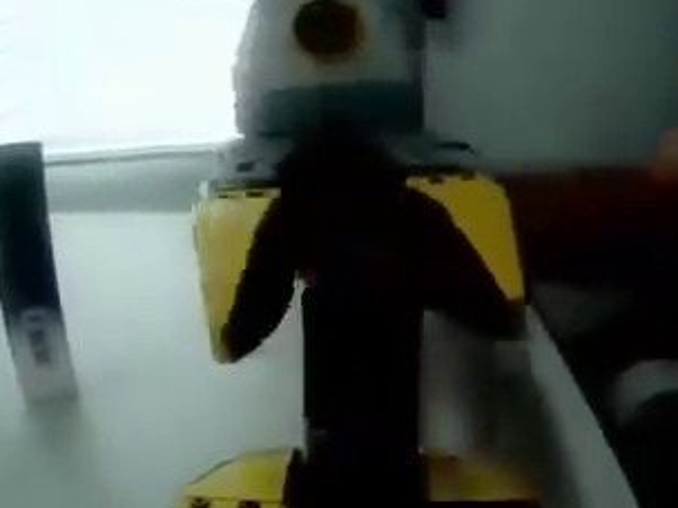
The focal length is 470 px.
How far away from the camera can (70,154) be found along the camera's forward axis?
126.4 cm

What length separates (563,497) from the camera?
135 mm

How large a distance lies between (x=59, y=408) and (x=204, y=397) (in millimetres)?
76

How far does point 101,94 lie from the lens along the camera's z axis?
1.253 m

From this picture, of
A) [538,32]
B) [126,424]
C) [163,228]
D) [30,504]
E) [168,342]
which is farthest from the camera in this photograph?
[538,32]

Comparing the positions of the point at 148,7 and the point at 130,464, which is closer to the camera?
the point at 130,464

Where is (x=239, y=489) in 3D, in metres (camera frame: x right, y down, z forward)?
(-0.022, 0.051, 0.092)

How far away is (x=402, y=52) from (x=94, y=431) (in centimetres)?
21.1

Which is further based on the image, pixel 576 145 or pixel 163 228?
pixel 576 145

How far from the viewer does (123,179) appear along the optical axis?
50.14 inches

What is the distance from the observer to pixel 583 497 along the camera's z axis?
5.25 inches

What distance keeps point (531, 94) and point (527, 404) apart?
103.8 cm

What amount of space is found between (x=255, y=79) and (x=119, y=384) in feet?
0.551

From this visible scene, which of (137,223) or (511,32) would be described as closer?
(137,223)

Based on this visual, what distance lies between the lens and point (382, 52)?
17.7 centimetres

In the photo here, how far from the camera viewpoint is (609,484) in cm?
14.0

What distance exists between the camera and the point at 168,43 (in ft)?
3.911

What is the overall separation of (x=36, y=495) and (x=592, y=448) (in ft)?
0.727

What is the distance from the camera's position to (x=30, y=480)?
0.143 m

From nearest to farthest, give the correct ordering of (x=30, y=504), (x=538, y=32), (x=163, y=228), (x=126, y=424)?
(x=30, y=504) < (x=126, y=424) < (x=163, y=228) < (x=538, y=32)

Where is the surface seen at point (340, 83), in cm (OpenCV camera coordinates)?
(0.1, -6.7, 17.7)

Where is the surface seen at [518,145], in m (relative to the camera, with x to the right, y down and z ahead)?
(0.442, -0.267, 1.084)

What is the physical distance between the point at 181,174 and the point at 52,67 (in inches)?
25.23
